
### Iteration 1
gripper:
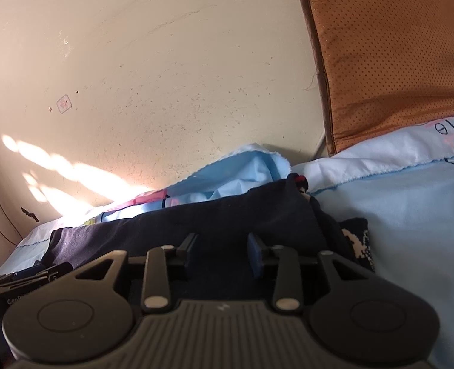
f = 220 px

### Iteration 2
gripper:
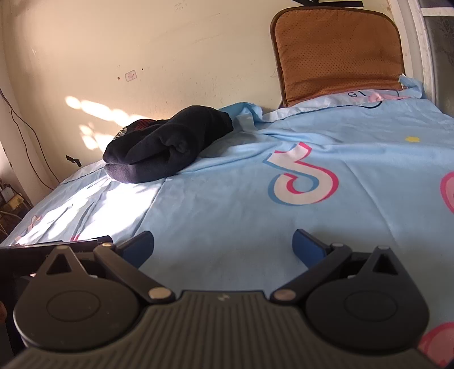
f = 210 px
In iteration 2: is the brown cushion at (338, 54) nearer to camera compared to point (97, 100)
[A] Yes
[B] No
[A]
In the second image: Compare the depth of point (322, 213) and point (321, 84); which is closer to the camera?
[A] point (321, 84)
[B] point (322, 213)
[B]
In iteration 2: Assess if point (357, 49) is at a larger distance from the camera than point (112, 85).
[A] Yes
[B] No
[B]
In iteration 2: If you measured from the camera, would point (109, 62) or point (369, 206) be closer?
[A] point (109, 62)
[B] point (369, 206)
[B]
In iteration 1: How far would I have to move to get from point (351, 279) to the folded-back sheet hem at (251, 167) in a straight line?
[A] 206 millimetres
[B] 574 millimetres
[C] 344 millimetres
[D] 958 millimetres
[A]
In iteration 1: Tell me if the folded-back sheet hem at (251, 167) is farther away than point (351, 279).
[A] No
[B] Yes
[B]
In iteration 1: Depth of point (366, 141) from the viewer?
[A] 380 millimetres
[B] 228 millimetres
[B]
